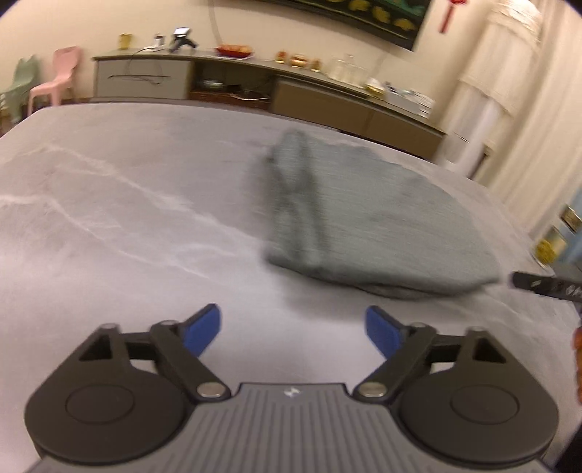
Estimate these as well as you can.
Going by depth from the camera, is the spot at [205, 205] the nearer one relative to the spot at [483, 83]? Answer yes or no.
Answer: yes
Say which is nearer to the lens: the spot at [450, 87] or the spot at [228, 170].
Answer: the spot at [228, 170]
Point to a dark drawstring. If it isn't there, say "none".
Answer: none
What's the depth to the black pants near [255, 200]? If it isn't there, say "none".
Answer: none
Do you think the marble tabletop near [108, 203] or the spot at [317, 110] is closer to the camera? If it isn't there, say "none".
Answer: the marble tabletop near [108, 203]
